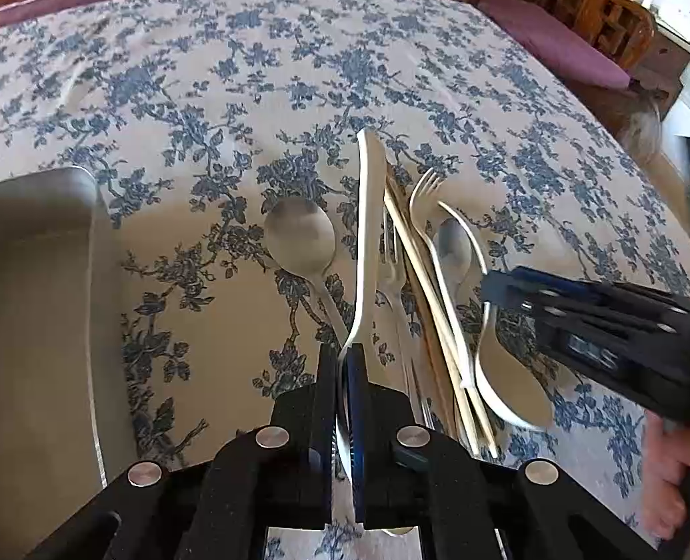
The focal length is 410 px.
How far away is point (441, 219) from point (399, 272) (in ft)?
0.157

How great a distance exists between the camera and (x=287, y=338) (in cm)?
21.7

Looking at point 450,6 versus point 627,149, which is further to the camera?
point 627,149

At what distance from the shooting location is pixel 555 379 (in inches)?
9.01

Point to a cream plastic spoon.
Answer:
[369, 228]

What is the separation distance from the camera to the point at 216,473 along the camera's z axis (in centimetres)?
7.0

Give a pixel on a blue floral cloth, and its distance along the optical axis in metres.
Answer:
(222, 81), 0.338 metres

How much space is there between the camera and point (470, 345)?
0.234 metres

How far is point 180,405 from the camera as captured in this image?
0.613ft

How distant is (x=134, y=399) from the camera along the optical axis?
183 millimetres

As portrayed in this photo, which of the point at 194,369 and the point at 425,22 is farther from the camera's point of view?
the point at 425,22

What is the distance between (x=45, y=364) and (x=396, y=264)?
21.8 cm

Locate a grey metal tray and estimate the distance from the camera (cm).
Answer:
(2, 335), 17.6 cm

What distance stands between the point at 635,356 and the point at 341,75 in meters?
0.360

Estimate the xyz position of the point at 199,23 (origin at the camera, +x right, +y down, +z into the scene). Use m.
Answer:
(-0.178, -0.310, 0.406)

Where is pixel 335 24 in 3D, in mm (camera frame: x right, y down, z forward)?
(-11, -322, 447)

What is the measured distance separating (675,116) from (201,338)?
1998mm

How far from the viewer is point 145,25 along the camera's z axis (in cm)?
39.3

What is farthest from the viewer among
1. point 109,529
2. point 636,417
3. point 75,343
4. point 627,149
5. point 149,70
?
point 627,149

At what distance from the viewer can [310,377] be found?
20.9 cm
